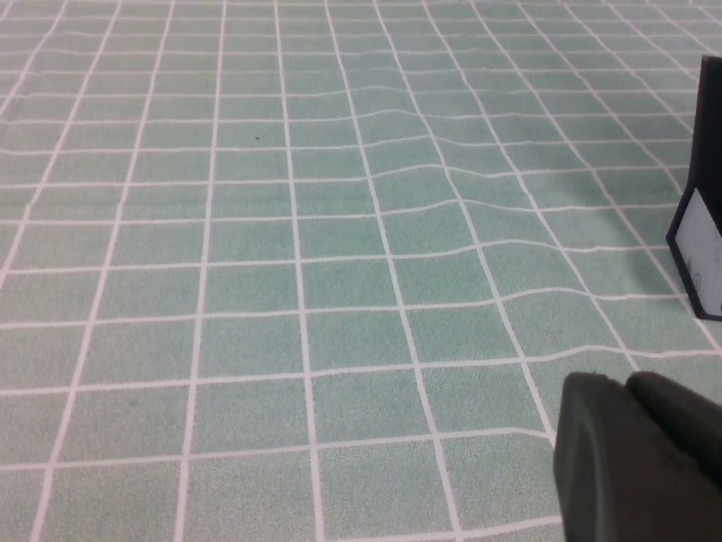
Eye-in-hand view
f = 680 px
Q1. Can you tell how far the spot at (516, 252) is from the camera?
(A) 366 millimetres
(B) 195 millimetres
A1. A

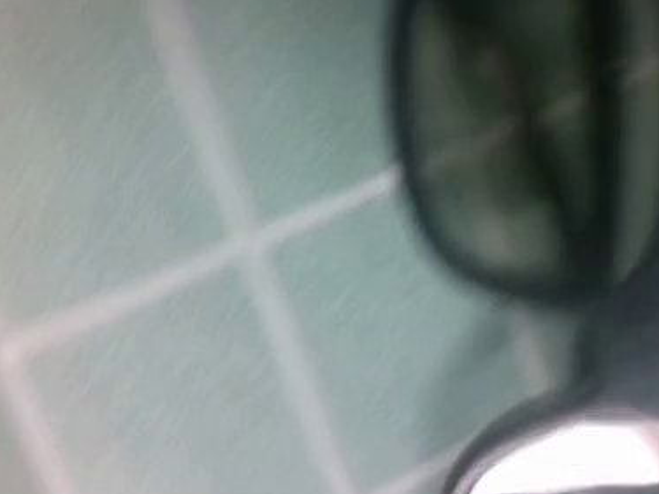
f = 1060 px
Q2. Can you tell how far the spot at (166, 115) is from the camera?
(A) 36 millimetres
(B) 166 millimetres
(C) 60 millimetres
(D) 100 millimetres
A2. B

